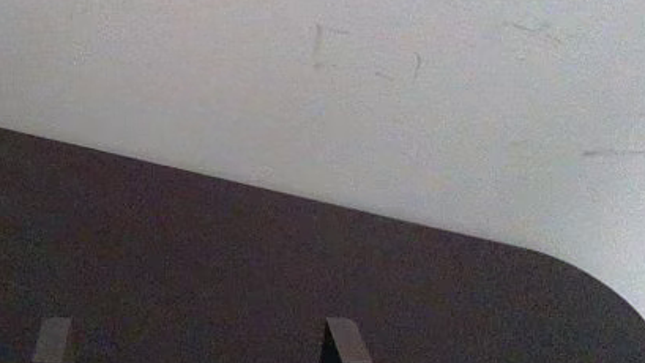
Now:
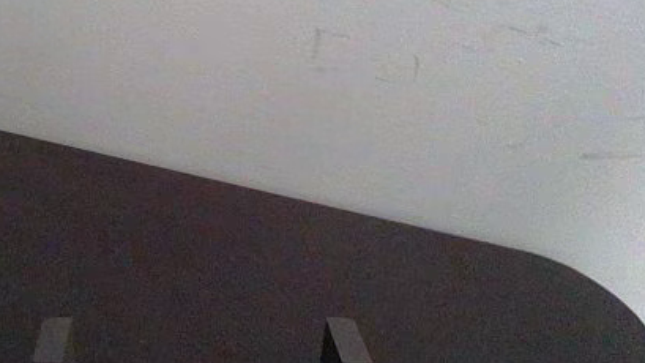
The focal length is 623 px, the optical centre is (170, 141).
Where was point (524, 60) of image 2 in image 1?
[526, 58]
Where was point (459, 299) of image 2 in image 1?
[460, 297]
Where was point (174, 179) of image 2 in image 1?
[174, 176]
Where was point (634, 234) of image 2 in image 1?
[637, 232]
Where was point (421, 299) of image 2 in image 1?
[422, 297]
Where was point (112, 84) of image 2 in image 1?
[112, 81]
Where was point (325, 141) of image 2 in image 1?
[326, 138]
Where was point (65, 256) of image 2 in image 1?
[65, 254]
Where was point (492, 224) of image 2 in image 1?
[494, 222]
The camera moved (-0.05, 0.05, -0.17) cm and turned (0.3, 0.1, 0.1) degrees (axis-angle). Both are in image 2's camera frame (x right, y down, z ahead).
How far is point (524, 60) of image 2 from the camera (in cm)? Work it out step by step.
Match in image 1: (526, 58)
Lens distortion: small
Without the rotation = (526, 58) rotated by (-0.3, -0.1, -0.1) degrees = (524, 61)
Disparity in y = 61 - 60 = 1 px, too small to triangulate
Depth by eye: about 36.4 cm
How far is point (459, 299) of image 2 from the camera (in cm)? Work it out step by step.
Match in image 1: (460, 297)
Lens distortion: small
Without the rotation = (460, 297) rotated by (-0.3, -0.1, -0.1) degrees = (459, 300)
Disparity in y = 300 - 299 = 1 px, too small to triangulate
Depth by eye: about 36.0 cm
